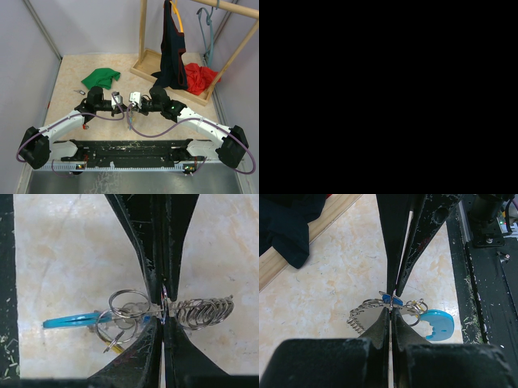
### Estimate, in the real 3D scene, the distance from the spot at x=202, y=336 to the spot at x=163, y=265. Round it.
20 cm.

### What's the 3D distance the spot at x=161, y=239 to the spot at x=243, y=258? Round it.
24 cm.

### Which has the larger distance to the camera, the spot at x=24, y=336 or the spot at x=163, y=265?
The spot at x=24, y=336.

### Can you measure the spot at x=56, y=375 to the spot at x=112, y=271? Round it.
12 cm.

